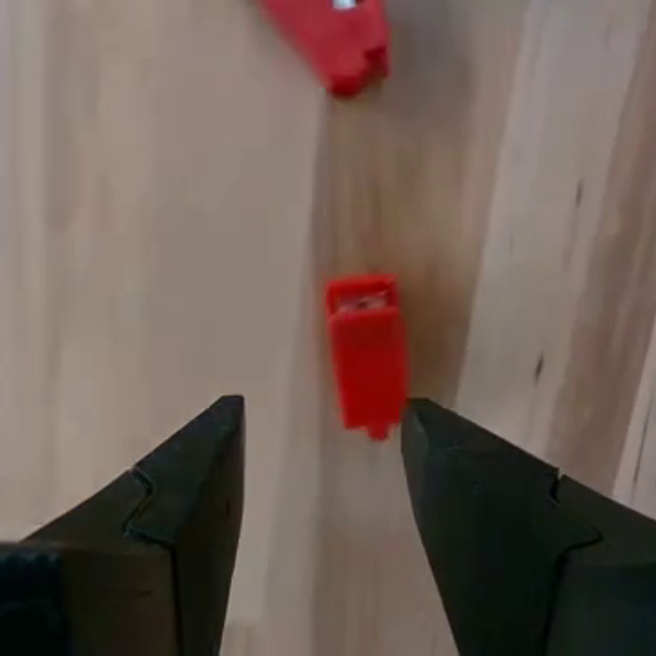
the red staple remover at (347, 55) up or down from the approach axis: up
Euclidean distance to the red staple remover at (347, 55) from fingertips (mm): 81
